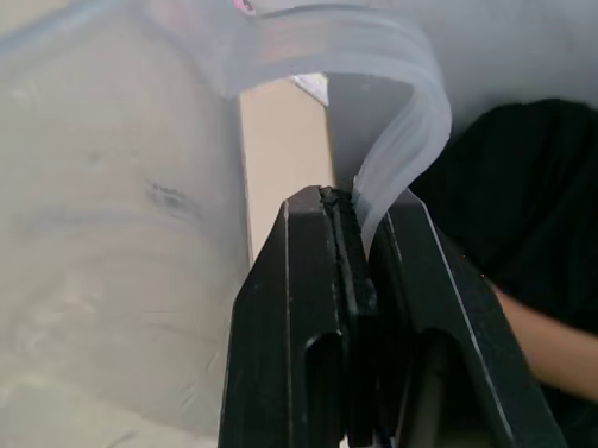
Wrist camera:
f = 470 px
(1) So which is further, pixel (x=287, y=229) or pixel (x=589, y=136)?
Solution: Pixel (x=589, y=136).
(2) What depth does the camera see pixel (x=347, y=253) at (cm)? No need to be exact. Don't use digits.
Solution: Seven centimetres.
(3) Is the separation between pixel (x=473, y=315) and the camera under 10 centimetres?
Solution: Yes.
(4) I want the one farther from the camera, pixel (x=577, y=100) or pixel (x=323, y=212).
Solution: Pixel (x=577, y=100).
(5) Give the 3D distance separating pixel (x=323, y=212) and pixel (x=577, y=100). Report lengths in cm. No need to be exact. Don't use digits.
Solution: Ninety-seven centimetres.
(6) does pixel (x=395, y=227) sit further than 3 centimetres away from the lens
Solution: Yes.
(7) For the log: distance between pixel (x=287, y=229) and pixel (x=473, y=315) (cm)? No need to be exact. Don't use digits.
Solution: Three centimetres.
